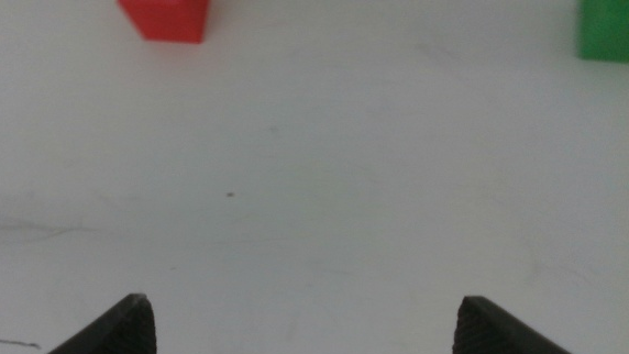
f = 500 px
Query: If one arm comes in from the left edge of the photo and another from the right, which arm is farther from the green cube at (603, 29), right or left?
Result: left
Query: Were the green cube at (603, 29) and the red cube at (168, 20) swapped, would the camera then see the red cube at (168, 20) to the right or left of the green cube at (603, 29)?
Result: right
Query: Is the red cube at (168, 20) closest to the right or left edge of the photo?
Result: left
